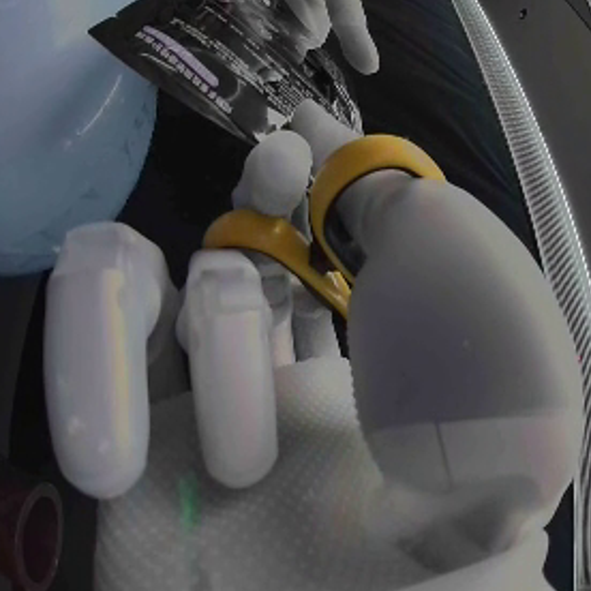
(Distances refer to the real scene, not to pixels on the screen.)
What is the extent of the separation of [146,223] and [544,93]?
191.5 cm

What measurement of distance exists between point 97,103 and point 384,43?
4.878ft

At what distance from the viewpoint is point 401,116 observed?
1.024m

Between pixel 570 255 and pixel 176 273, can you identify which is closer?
pixel 176 273

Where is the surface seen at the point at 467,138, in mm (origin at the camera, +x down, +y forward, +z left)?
(-606, 1166, -854)

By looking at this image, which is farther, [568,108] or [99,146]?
[568,108]

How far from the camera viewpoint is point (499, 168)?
1.209 meters

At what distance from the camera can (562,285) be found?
982mm

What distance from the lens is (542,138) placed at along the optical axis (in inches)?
41.92

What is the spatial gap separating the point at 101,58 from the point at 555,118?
1.802 m

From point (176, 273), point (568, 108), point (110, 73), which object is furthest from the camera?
point (568, 108)

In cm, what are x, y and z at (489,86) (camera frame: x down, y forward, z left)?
(-109.8, 142.9, -130.3)

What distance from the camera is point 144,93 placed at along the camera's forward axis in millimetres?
130

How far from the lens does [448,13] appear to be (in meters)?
1.643

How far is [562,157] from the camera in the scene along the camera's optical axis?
0.961 metres

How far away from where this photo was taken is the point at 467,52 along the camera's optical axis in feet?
4.971

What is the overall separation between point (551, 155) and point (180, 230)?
1685mm

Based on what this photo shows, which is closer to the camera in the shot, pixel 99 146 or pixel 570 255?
pixel 99 146

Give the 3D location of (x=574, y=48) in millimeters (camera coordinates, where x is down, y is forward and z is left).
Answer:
(-979, 789, -1458)

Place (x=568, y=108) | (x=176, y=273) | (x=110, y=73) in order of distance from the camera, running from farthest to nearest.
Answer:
(x=568, y=108)
(x=176, y=273)
(x=110, y=73)

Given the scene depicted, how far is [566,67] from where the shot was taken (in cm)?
86.6

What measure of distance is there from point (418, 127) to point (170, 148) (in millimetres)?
961

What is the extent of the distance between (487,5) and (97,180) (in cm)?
262.5
